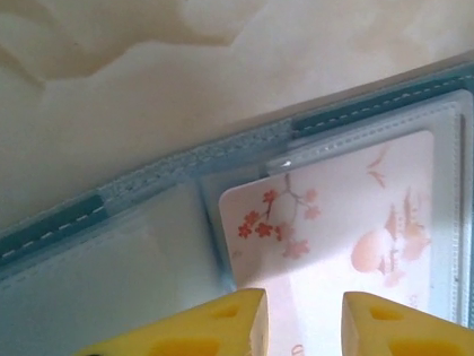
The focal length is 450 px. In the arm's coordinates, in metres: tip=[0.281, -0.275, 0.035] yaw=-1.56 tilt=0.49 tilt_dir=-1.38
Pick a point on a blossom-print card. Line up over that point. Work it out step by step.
Blossom-print card: pixel (325, 229)
Spot straight below the gripper: (276, 272)
Error right in the picture ≈ 0.013 m
Error up in the picture ≈ 0.009 m
Picture right, in the arm's axes = (cos(yaw), sin(yaw)) = (cos(-1.56), sin(-1.56)) = (0.011, -1.000)
Picture up, in the arm's axes = (-sin(yaw), cos(yaw)) = (1.000, 0.011)
Move = error right × picture right + error up × picture up = 0.013 × (0.011, -1.000) + 0.009 × (1.000, 0.011) = (0.009, -0.013) m
New position = tip + move = (0.281, -0.275) + (0.009, -0.013) = (0.290, -0.288) m
Length of the move = √(0.009² + (-0.013)²) = 0.016 m
Lined up before the move (within 0.02 m)? 0.016 < 0.02, so yes
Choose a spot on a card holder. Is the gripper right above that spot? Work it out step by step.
Card holder: pixel (126, 253)
Spot straight below the gripper: (276, 272)
Error right in the picture ≈ -0.032 m
Error up in the picture ≈ 0.013 m
Picture right, in the arm's axes = (cos(yaw), sin(yaw)) = (cos(-1.56), sin(-1.56)) = (0.011, -1.000)
Picture up, in the arm's axes = (-sin(yaw), cos(yaw)) = (1.000, 0.011)
Move = error right × picture right + error up × picture up = -0.032 × (0.011, -1.000) + 0.013 × (1.000, 0.011) = (0.013, 0.032) m
New position = tip + move = (0.281, -0.275) + (0.013, 0.032) = (0.294, -0.243) m
Length of the move = √(0.013² + 0.032²) = 0.035 m
Lined up (within 0.02 m)? 0.035 ≥ 0.02, so no
